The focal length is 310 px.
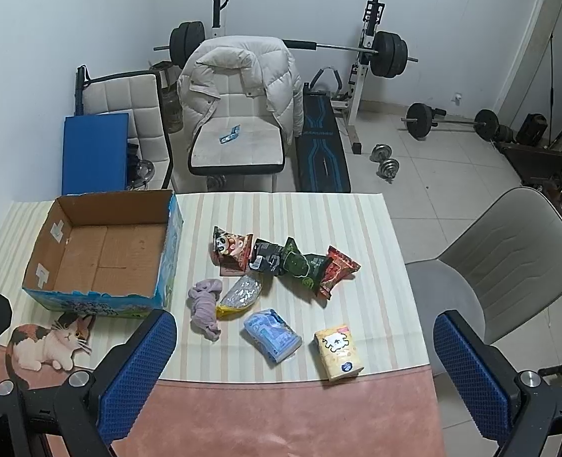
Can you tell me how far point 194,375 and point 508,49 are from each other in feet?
10.194

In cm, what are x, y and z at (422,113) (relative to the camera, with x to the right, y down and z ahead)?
(109.2, -89.9, 211.5)

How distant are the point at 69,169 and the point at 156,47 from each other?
4.336 ft

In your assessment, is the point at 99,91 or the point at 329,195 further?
the point at 99,91

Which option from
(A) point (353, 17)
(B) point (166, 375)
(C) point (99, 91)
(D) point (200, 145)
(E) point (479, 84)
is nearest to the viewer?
(B) point (166, 375)

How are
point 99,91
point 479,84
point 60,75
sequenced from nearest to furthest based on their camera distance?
point 60,75 < point 99,91 < point 479,84

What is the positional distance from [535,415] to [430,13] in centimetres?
255.8

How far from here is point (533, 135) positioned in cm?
225.3

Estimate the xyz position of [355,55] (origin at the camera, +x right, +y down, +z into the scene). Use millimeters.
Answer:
(546, -1307, 2021)

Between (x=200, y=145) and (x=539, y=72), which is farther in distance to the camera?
(x=539, y=72)

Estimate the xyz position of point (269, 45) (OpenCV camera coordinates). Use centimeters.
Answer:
(-6.8, -86.9, 128.9)

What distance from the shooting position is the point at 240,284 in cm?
60.4

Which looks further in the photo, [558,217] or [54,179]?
[54,179]

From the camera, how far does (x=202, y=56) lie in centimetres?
127.3

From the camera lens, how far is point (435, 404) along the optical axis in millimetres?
480

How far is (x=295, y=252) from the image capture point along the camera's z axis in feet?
2.094

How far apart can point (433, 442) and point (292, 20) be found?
7.737 feet

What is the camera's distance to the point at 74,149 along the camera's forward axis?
1.030 m

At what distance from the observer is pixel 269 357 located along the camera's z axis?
53.4cm

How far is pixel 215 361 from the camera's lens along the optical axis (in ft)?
1.758

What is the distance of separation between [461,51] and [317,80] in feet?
4.153

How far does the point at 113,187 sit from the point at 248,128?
715 mm

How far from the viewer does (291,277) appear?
653 millimetres
